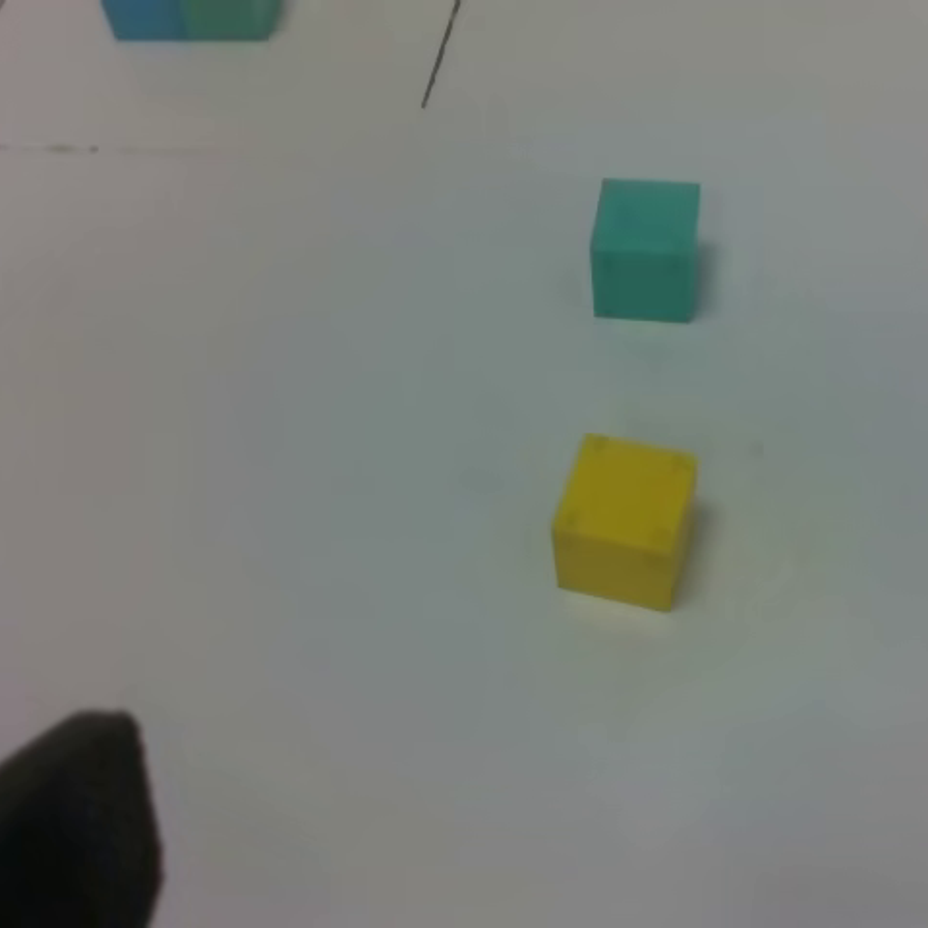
The teal-green cube @ (644, 240) — how wide is it in reality? Measure in millimetres. Approx. 41mm.
Identify the one closer to the camera: the teal-green cube @ (644, 240) or the yellow cube @ (627, 503). The yellow cube.
